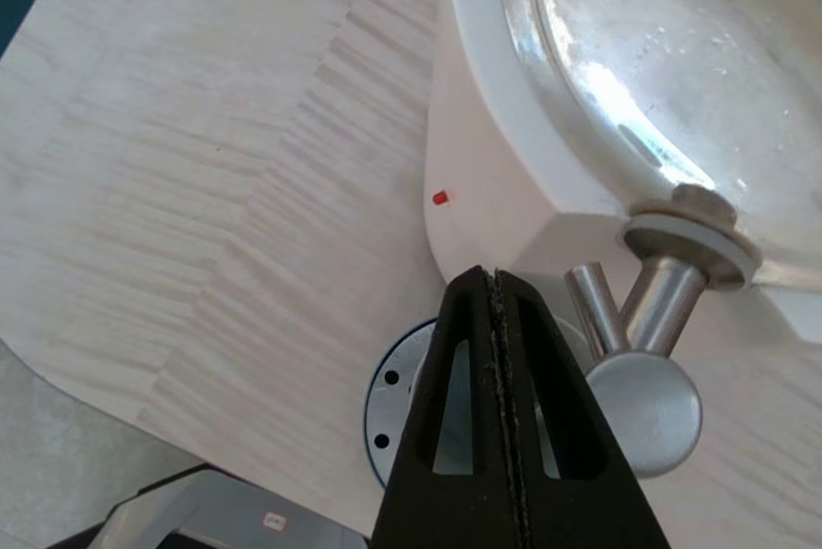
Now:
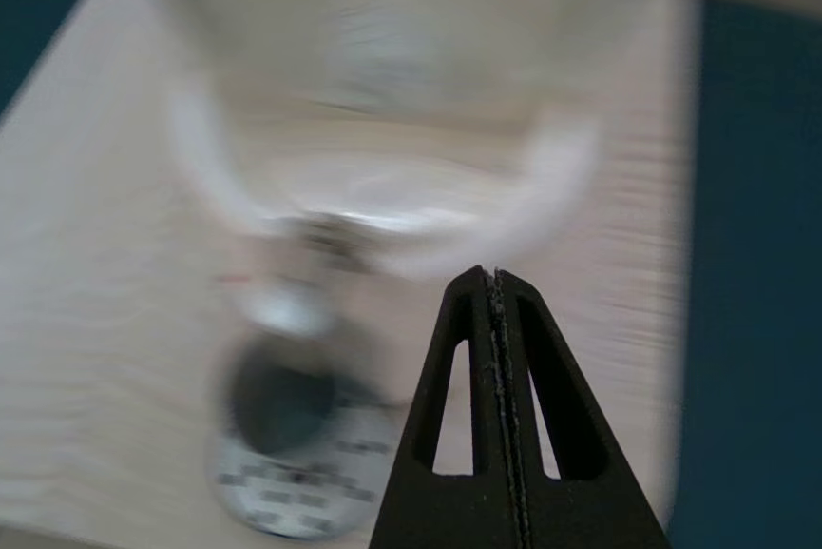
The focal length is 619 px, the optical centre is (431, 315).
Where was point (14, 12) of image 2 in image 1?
out of view
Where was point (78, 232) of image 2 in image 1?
[208, 44]
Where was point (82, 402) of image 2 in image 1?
[197, 284]
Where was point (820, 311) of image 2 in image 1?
out of view
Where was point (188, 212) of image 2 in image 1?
[354, 41]
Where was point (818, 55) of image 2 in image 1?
out of view
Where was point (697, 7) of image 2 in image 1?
out of view
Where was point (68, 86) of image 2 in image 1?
out of view
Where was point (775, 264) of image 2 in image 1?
out of view
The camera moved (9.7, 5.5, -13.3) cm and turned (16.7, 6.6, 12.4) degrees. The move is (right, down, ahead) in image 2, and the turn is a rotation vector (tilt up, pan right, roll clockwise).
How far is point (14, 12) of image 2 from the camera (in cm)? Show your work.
Same point in image 1: out of view, so can't triangulate
Depth: about 102.7 cm
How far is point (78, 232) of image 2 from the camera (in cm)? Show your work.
Same point in image 1: (208, 44)
Lens distortion: small
With the camera's turn undone = (208, 44) rotated by (-16.7, -6.6, -12.4) degrees = (109, 289)
Shift in y = 289 - 232 = 57 px
Pixels from centre = 289 - 315 = -26 px
Depth = (focal length * move down - pixels from centre * move ahead) / shift = (619 * 5.5 - (-26) * (-13.3)) / 57 = (3404.5 - 345.8) / 57 = 3058.7 / 57 = 53.7 cm
